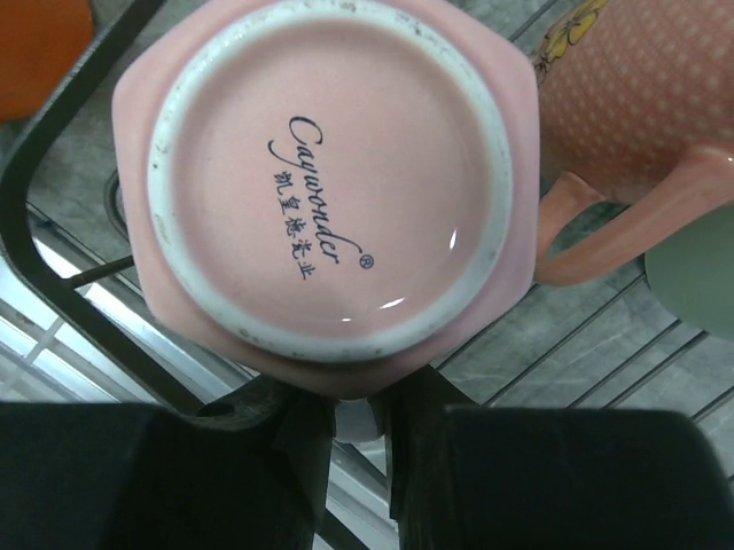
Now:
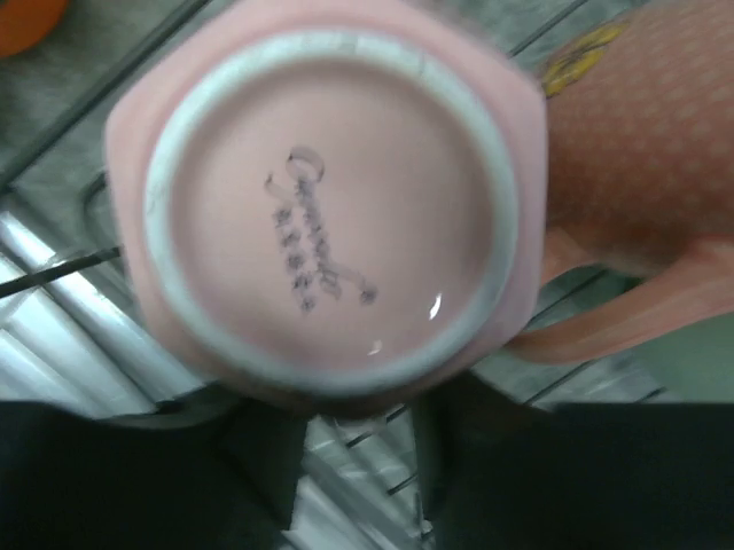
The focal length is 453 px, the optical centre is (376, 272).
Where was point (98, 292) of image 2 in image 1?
[129, 309]
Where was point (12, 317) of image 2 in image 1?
[54, 337]
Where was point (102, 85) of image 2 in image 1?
hidden
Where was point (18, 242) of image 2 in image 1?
[58, 270]
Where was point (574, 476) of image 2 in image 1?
on the gripper
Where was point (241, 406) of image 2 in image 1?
on the gripper
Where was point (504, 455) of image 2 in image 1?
on the gripper
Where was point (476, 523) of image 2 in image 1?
on the gripper
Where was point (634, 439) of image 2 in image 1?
on the gripper
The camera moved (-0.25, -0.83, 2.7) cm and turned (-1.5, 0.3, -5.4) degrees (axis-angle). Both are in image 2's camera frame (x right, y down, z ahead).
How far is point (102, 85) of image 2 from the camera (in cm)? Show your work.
Match in image 1: hidden, so can't triangulate
Estimated depth ≈ 17.9 cm
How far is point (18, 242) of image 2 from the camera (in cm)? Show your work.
Match in image 1: (58, 270)
Lens distortion: small
Corrected for the turn = (58, 270) rotated by (1.5, -0.3, 5.4) degrees = (56, 228)
Disparity in x = 56 - 18 = 38 px
Pixels from centre = 56 - 376 = -320 px
Depth = (focal length × move right - pixels from centre × move ahead) / disparity = (453 × (-0.25) - (-320) × 2.7) / 38 = (-113.25 - (-864)) / 38 = 750.75 / 38 = 19.8 cm
